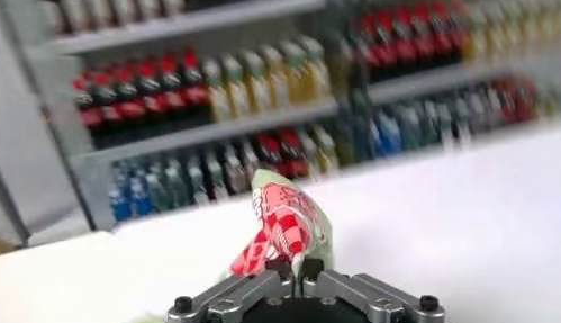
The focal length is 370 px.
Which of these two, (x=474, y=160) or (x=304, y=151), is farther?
(x=304, y=151)

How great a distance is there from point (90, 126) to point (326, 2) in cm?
87.3

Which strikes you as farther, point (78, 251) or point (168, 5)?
point (168, 5)

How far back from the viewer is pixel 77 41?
110.4cm

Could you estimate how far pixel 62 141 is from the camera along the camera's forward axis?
1124 mm

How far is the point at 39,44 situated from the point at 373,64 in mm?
1088

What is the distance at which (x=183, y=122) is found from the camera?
127.4 centimetres

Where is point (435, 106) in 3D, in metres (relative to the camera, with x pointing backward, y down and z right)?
(-1.527, -0.222, 0.629)

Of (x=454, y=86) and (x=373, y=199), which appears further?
(x=454, y=86)

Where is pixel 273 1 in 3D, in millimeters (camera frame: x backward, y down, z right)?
(-1200, -508, -22)

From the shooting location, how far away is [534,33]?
1.433 meters

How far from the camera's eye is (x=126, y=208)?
1309 millimetres

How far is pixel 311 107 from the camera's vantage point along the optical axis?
132.2 centimetres

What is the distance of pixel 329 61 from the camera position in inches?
51.41

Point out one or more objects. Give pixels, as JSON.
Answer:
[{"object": "shirt", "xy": [282, 223]}]

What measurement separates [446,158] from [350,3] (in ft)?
2.321

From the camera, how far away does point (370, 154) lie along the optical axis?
1407mm

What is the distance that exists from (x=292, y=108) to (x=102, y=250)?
35.35 inches
